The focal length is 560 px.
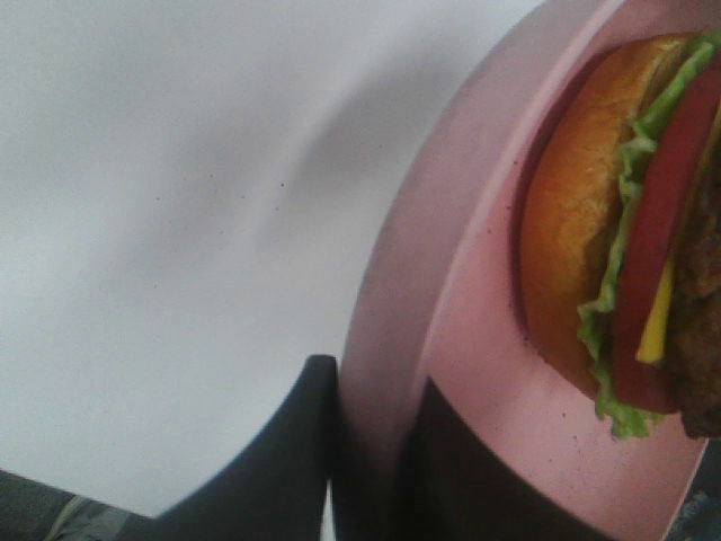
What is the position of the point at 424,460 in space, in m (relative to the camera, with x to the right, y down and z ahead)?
(0.009, 0.032, 0.085)

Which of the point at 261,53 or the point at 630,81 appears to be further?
the point at 261,53

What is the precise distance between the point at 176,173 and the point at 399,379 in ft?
0.50

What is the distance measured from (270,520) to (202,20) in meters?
0.19

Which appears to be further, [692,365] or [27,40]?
[27,40]

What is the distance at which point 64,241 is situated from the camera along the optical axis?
190mm

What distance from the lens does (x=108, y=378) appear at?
0.680 feet

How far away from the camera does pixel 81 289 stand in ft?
0.64

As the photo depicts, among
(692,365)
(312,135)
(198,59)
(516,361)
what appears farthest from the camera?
(312,135)

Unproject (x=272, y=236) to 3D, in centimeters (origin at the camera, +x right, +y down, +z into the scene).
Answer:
(-3.7, -0.6, 23.5)

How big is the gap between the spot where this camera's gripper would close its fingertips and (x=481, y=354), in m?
0.04

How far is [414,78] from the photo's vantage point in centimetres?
26.7

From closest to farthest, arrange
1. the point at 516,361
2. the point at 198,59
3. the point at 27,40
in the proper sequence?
the point at 516,361 → the point at 27,40 → the point at 198,59

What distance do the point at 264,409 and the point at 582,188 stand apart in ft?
0.58

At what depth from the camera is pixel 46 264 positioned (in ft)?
0.62

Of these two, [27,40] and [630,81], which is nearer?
[630,81]

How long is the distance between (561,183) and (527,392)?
6.2 cm

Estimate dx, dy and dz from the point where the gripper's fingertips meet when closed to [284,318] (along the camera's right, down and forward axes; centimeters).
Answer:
(-3.4, -0.1, 12.6)

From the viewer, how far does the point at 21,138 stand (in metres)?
0.18

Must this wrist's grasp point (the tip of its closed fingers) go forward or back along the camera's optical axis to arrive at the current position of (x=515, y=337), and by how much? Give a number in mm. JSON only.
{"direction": "forward", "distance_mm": 27}

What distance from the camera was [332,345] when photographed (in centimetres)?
26.5

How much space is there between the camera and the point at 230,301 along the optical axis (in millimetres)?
230

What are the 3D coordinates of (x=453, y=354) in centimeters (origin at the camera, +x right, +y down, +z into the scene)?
(2.2, 2.5, 13.3)

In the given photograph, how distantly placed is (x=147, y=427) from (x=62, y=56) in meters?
0.14

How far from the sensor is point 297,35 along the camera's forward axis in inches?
8.91

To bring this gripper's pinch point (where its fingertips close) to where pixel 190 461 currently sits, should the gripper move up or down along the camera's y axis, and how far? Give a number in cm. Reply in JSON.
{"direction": "down", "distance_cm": 5.5}

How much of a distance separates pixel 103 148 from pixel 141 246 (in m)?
0.04
